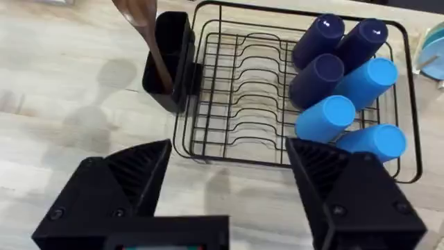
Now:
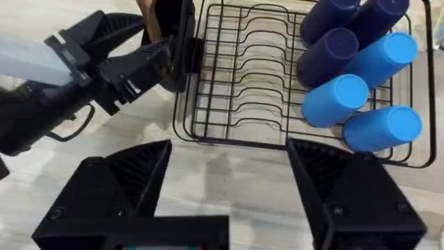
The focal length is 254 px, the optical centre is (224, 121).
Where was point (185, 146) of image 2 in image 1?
[183, 165]
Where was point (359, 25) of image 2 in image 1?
[345, 51]
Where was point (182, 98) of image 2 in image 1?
[181, 118]
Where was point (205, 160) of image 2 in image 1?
[202, 178]
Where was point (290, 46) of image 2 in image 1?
[282, 71]
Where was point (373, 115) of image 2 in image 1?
[362, 133]
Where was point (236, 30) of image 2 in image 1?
[232, 56]
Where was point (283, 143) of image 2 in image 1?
[278, 160]
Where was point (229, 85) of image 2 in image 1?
[226, 106]
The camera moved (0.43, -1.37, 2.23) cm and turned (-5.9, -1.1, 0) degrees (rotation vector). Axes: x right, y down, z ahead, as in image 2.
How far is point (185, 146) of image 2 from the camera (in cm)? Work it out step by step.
Match in image 1: (183, 165)
Lens distortion: small
With the camera's turn undone = (183, 165) rotated by (5.9, 1.1, 0) degrees = (188, 138)
Disparity in y = 138 − 146 = -8 px, too small to triangulate
Depth by eye ≈ 47.5 cm
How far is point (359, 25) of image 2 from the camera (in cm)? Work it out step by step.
Match in image 1: (345, 51)
Lens distortion: small
With the camera's turn undone = (345, 51) rotated by (5.9, 1.1, 0) degrees = (355, 21)
Disparity in x = 355 − 359 = -4 px, too small to triangulate
Depth by eye ≈ 43.4 cm
